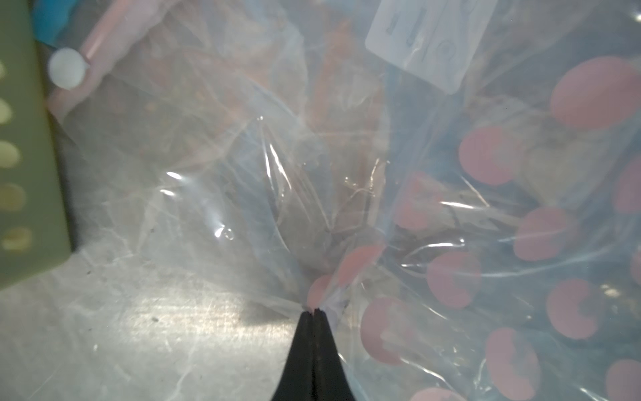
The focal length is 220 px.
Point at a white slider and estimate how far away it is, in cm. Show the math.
Pixel: (67, 73)
Edge pixels: (57, 86), (75, 50)
Span in pixels = sqrt((75 - 57)^2 + (86 - 50)^2) = 40 px
Real span: about 1.7 cm
Distance from the camera = focal length * real span / span in pixels = 220 * 1.7 / 40 = 9.3 cm
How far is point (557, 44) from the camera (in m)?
0.120
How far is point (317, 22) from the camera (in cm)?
10.8
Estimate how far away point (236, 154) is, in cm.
10.9
